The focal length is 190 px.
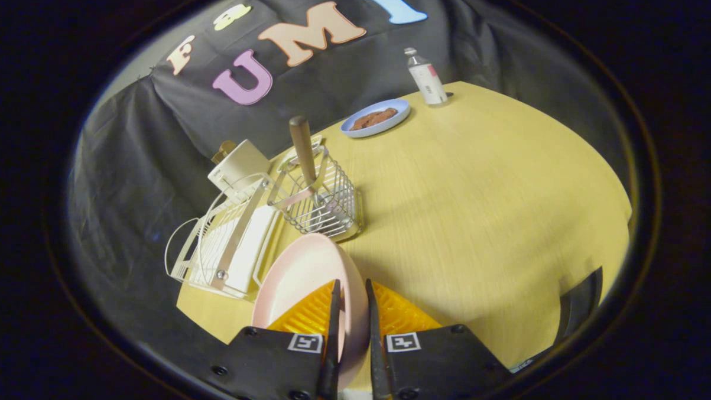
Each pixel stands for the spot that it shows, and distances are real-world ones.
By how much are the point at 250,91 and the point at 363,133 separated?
674 mm

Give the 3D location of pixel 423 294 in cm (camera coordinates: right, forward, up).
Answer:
(6.2, 14.8, -9.8)

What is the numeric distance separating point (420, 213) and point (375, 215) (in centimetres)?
6.0

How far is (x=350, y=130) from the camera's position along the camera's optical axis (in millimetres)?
479

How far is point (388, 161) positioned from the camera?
329 mm

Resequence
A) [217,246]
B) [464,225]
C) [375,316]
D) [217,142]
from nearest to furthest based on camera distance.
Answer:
[375,316] → [464,225] → [217,246] → [217,142]

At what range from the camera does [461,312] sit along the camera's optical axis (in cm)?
11.7

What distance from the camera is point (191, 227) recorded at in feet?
2.078

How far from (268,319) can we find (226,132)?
39.30 inches

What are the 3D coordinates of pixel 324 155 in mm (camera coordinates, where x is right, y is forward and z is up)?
(-37, 224, 62)

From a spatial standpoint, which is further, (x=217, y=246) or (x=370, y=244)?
(x=217, y=246)

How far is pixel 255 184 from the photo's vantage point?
36.2 centimetres

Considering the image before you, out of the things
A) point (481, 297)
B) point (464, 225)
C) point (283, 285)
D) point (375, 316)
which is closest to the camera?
point (375, 316)

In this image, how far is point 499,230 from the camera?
15.2 centimetres

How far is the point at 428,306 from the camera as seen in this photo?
0.450ft

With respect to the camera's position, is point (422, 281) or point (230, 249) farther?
point (230, 249)

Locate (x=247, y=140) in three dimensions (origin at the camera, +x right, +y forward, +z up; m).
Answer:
(-0.393, 0.597, 0.253)

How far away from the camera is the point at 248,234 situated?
1.197 ft

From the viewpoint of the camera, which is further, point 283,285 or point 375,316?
point 283,285

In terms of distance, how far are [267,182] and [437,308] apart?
353mm

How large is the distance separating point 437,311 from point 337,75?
85.4 centimetres

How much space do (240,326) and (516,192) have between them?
1.473 feet

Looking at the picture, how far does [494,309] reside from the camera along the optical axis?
103mm
